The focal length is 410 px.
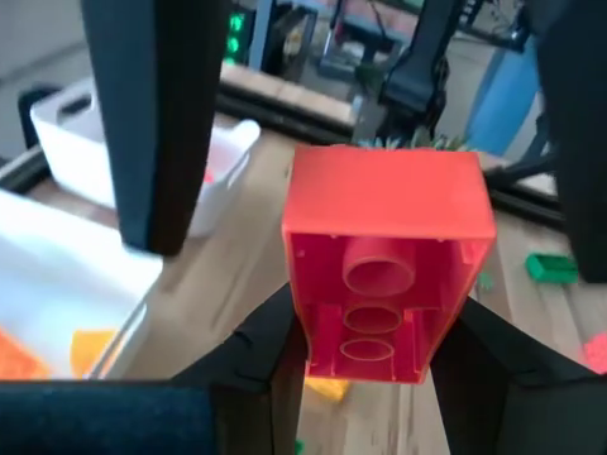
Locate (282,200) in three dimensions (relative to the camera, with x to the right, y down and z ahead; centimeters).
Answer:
(-2.6, -3.4, 52.4)

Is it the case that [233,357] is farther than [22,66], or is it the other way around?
[22,66]

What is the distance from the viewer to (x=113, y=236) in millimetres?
319

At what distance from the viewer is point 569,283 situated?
0.539 meters

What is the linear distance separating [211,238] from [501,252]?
0.389 meters

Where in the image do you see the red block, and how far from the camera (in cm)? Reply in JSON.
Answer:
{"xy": [382, 258], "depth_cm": 6.5}

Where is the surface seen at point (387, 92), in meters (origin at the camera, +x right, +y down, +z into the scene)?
(0.114, -0.182, 0.549)

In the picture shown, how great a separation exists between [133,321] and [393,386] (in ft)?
0.752

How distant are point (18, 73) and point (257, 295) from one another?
2.369m

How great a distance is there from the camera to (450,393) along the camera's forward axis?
80 mm

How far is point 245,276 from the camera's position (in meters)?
0.421

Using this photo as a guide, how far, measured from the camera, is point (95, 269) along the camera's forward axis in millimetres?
350

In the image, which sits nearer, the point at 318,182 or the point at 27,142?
the point at 318,182

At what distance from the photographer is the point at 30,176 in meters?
0.432

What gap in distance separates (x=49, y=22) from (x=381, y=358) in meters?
3.264

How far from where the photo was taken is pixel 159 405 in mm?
35

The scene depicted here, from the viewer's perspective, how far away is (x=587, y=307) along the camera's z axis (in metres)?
0.509

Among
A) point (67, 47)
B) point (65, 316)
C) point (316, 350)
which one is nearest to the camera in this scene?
point (316, 350)
